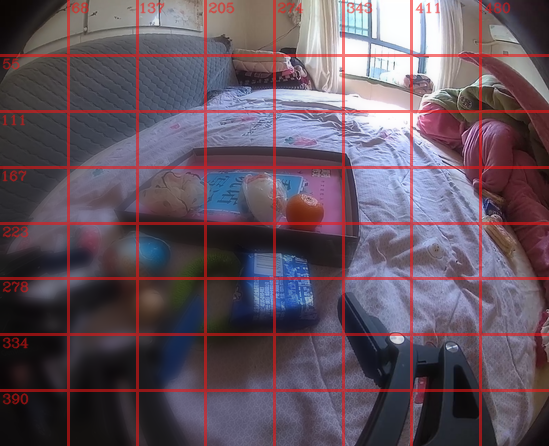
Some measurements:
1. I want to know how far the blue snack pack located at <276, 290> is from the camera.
5.7 in
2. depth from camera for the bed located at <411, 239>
8.4 in
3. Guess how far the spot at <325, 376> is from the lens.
4.8 in
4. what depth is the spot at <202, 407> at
4.1 in
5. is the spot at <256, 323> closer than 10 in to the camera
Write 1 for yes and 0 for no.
1
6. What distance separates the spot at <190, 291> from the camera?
6.5 in
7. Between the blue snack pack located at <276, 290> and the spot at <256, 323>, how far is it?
1.1 in
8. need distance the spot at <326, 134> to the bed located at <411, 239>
15.4 in
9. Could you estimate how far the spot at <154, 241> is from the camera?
6.6 in
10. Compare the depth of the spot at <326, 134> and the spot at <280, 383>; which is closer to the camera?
the spot at <280, 383>
